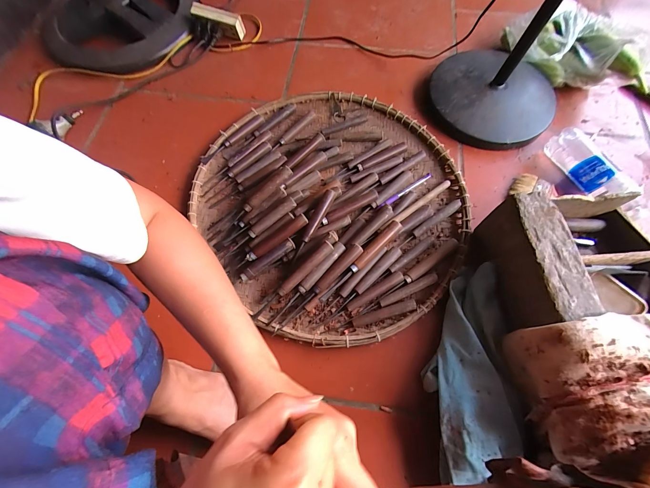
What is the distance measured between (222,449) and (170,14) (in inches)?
38.85

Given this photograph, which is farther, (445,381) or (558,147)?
(558,147)

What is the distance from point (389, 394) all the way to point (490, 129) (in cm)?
54.5

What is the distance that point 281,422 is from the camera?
0.164m

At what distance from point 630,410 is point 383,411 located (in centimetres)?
27.9

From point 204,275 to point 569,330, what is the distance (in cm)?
41.0

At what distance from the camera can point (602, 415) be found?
0.969 feet

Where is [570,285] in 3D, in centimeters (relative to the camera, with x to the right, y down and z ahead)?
(31.7, 5.4, 36.8)

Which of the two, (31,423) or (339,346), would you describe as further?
(339,346)

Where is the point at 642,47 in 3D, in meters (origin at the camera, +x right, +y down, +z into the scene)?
(0.602, -0.372, 0.539)

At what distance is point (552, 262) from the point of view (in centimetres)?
38.0

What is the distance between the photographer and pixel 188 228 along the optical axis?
295mm

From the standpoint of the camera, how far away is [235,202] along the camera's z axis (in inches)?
22.43

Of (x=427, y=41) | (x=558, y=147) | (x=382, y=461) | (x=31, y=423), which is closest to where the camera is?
(x=31, y=423)

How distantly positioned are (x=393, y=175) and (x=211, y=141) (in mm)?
398

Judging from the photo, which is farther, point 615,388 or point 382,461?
point 382,461

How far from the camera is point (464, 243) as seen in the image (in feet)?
1.664

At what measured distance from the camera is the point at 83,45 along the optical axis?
0.705m

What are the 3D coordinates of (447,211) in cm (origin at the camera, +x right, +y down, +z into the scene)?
(23.4, -6.1, 54.2)

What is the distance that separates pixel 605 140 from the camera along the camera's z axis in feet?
2.039

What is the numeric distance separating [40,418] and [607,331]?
493 mm

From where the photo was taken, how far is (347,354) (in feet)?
1.511

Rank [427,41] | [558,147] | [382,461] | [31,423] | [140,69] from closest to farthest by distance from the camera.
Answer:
[31,423] → [382,461] → [558,147] → [140,69] → [427,41]
